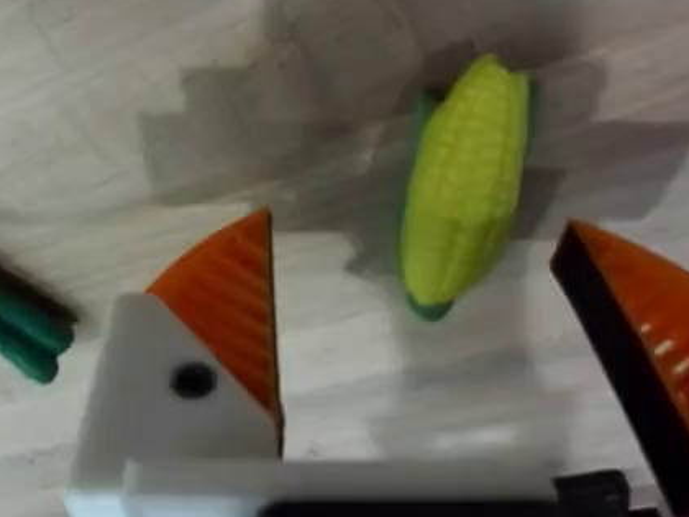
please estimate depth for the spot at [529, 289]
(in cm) Looks like 23.2 cm.
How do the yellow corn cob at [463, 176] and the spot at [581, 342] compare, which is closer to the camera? The yellow corn cob at [463, 176] is the nearer one.
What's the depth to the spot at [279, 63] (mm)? Maybe 173 mm.
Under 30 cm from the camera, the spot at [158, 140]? yes
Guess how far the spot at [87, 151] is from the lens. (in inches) The depth is 7.2 in.
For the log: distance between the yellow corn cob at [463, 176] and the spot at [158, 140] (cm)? I'd say 9.3 cm.
